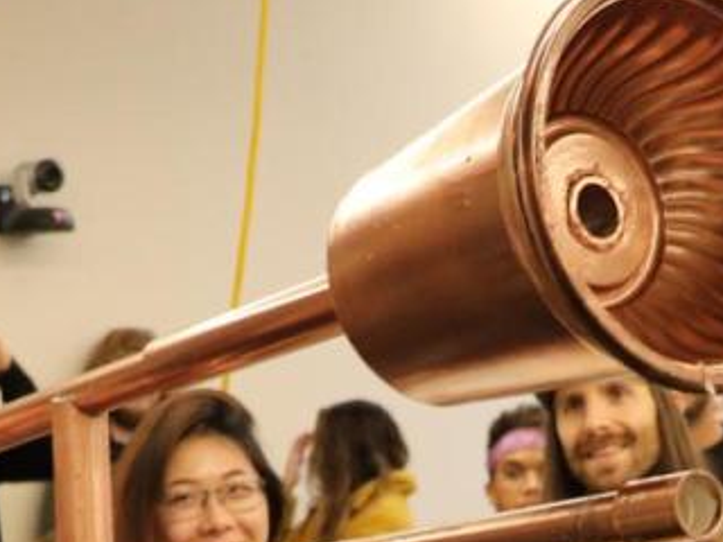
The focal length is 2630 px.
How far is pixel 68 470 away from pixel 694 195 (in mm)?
340

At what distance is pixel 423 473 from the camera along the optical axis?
7.39 m

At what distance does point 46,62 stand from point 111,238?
1.60 ft

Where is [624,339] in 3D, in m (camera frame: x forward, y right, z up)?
(0.90, 0.09, -0.02)

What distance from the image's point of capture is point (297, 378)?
7097 mm

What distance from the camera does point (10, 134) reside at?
668 centimetres

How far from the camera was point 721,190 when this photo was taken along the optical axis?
1006 mm

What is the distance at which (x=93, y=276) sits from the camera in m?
6.83

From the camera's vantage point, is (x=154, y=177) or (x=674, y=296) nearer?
(x=674, y=296)

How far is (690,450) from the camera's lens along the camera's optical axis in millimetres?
3813

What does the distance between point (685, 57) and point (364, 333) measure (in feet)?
0.60

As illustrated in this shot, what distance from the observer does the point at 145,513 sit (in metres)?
3.33

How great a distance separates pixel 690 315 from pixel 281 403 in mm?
6114

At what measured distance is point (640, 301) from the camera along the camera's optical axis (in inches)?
37.3

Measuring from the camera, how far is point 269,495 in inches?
140

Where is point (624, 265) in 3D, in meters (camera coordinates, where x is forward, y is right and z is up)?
(0.95, 0.10, 0.00)

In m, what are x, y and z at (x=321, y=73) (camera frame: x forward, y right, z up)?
(7.32, -0.11, 0.55)

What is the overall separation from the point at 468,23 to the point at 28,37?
4.91 feet

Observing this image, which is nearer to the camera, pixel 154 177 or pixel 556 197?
pixel 556 197

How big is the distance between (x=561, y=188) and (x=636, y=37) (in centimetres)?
9

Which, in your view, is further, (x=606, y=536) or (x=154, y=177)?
(x=154, y=177)
